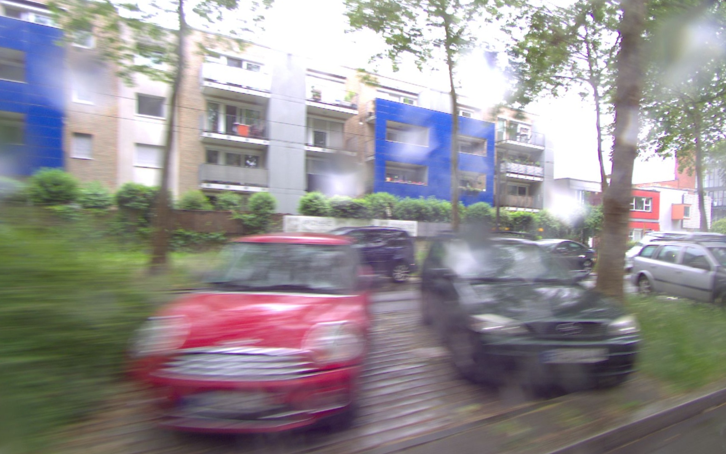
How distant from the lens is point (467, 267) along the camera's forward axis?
5971 millimetres

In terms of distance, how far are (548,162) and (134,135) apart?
32.9 m

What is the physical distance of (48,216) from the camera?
18.0 metres

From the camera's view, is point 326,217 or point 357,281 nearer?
point 357,281

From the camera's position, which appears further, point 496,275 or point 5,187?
point 5,187

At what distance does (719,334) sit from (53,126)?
25.5 metres

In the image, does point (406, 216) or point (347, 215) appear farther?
point (406, 216)

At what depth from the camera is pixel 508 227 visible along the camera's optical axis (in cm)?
3188

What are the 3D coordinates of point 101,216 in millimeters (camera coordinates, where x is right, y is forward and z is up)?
(-11457, 18789, 454)

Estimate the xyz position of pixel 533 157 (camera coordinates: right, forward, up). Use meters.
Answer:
(15.93, 38.16, 6.23)

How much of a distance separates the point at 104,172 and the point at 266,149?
889 cm

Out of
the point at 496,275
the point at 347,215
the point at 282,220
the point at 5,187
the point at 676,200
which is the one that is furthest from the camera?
the point at 676,200

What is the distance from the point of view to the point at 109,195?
19467 millimetres

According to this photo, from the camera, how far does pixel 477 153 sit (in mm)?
33646

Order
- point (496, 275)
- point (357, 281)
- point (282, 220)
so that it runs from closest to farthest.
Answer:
point (357, 281) → point (496, 275) → point (282, 220)

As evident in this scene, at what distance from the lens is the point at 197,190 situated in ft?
69.1

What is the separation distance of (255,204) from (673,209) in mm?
50638

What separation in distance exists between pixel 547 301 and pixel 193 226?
19535mm

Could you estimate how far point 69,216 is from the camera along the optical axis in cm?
1824

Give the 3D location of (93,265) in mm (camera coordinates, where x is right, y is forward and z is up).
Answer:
(-3150, 5002, -439)

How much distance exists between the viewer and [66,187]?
733 inches

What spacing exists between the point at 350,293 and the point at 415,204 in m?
24.0

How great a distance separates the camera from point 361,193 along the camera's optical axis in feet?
99.5
